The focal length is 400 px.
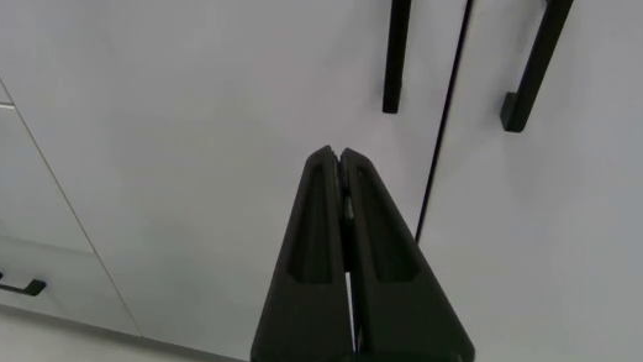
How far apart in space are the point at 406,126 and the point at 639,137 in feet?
0.473

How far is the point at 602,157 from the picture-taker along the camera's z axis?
26.9 cm

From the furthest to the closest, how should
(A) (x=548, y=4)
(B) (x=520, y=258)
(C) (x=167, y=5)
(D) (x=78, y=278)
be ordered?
(D) (x=78, y=278) → (B) (x=520, y=258) → (C) (x=167, y=5) → (A) (x=548, y=4)

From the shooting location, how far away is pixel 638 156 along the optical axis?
0.264 meters

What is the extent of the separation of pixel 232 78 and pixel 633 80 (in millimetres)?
252

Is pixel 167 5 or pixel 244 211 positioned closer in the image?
pixel 167 5

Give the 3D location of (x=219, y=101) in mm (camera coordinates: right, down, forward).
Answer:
(-79, -61, 306)

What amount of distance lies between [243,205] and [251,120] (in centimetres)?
10.1

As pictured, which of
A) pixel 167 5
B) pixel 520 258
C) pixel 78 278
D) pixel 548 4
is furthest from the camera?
pixel 78 278

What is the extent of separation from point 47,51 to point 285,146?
201mm

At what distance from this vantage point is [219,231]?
414 millimetres

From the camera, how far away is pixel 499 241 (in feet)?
1.103

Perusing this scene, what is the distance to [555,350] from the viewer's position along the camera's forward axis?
0.418m

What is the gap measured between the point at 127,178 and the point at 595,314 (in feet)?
1.493

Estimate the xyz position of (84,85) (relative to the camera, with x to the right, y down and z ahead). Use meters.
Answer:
(-0.194, -0.078, 0.320)

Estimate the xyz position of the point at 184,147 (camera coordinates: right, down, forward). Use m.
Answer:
(-0.119, -0.029, 0.345)

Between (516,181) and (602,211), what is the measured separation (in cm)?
6.8

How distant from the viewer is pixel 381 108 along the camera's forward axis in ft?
0.846

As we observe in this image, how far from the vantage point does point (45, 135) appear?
369 millimetres

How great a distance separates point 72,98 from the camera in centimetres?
33.1

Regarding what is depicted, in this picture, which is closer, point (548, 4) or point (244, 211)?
point (548, 4)

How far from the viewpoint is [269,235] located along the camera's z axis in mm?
405
